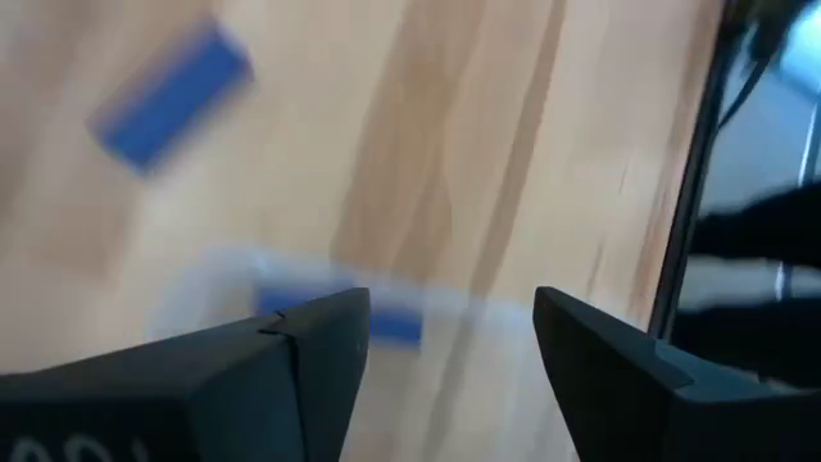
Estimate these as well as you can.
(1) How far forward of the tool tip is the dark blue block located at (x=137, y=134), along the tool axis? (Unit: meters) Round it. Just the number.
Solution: 0.10
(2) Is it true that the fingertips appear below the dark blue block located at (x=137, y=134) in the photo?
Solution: yes
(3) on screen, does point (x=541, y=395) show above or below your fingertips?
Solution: below
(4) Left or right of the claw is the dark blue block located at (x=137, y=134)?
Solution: left
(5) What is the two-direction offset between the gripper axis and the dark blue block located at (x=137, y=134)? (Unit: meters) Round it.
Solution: left 0.14 and up 0.03
